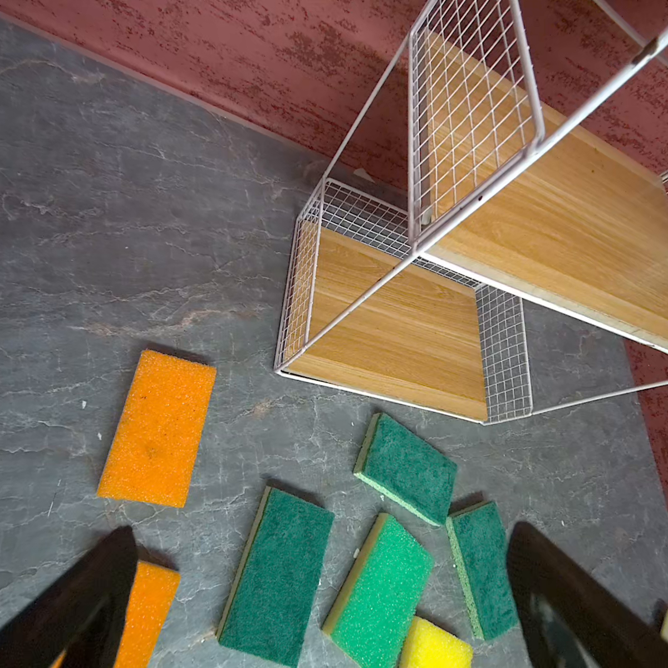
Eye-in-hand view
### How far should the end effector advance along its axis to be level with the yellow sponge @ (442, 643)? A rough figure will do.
Roughly 139 mm.

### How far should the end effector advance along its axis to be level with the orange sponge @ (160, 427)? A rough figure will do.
Roughly 196 mm.

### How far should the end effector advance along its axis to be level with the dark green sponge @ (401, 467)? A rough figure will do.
Roughly 244 mm.

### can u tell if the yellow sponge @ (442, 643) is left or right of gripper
Right.

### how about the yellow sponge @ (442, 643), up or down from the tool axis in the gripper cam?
Down.

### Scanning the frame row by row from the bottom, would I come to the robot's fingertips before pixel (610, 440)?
Yes.

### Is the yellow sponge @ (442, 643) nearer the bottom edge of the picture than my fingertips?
Yes.

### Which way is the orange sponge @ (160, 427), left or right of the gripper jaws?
Left.

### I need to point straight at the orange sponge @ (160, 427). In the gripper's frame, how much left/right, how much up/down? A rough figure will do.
Left 135 mm / down 127 mm.

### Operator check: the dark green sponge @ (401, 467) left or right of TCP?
Right.

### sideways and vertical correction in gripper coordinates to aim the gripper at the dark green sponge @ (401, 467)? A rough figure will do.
Right 92 mm / down 221 mm.

